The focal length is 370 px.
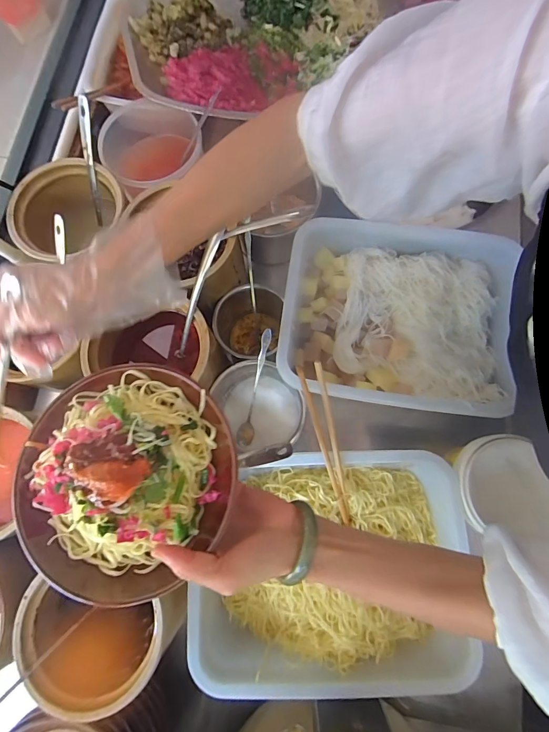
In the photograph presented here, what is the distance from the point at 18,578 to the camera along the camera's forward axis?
1.364 feet

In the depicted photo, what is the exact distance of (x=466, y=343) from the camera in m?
0.564

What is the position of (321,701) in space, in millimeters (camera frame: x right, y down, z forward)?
(51, 369, 406)

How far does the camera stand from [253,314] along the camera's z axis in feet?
2.096

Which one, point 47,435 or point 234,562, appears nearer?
point 234,562

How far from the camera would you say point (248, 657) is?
46.2 centimetres

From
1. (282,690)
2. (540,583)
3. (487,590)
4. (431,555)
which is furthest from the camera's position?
(282,690)

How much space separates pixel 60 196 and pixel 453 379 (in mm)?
660

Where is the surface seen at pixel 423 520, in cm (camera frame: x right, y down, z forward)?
(20.1, 20.8, 49.8)

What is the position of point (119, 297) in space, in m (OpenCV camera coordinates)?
(-0.139, -0.062, 0.332)

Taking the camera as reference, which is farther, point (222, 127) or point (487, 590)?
point (222, 127)

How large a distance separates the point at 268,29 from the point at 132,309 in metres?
0.599

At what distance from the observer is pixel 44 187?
548 millimetres

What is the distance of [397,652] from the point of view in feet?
1.512

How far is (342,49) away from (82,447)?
709 millimetres

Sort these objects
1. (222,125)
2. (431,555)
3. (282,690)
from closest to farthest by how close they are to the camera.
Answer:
1. (431,555)
2. (282,690)
3. (222,125)

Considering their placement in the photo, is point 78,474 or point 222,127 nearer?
point 78,474

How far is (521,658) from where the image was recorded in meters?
0.269

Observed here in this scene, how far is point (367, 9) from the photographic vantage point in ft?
2.120

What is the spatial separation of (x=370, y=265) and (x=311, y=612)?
49.3cm

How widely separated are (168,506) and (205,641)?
0.293 m

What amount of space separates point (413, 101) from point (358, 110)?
0.135 ft

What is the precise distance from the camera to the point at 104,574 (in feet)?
0.978
